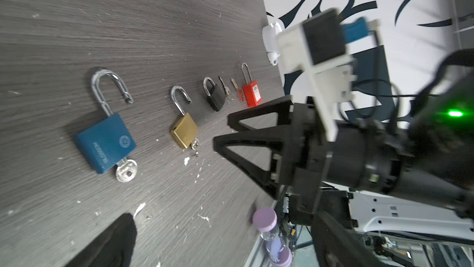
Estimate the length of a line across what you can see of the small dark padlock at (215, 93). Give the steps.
True size ≈ 4.9 cm
Edges: (210, 78), (220, 109)
Size in the image = √((220 − 210)² + (109 − 78)²) = 33 px
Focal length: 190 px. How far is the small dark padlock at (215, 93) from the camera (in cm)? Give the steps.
Depth = focal length × true size ÷ size in the image = 190 × 4.9 ÷ 33 = 28.2 cm
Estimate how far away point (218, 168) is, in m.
0.30
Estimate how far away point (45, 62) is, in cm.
14.4
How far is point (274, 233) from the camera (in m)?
0.34
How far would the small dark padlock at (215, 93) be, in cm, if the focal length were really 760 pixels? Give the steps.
Depth = focal length × true size ÷ size in the image = 760 × 4.9 ÷ 33 = 112.8 cm
